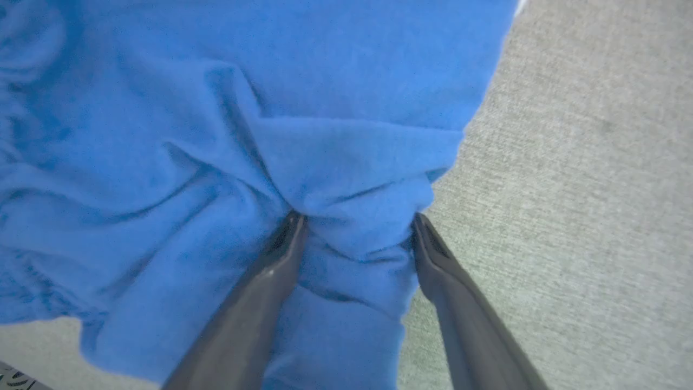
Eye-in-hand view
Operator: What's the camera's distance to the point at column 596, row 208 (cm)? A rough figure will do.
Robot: 10
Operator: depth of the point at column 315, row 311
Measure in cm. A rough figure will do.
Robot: 9
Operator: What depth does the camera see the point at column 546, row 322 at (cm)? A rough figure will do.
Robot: 10
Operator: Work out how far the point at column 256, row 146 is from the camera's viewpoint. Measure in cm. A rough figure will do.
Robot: 9
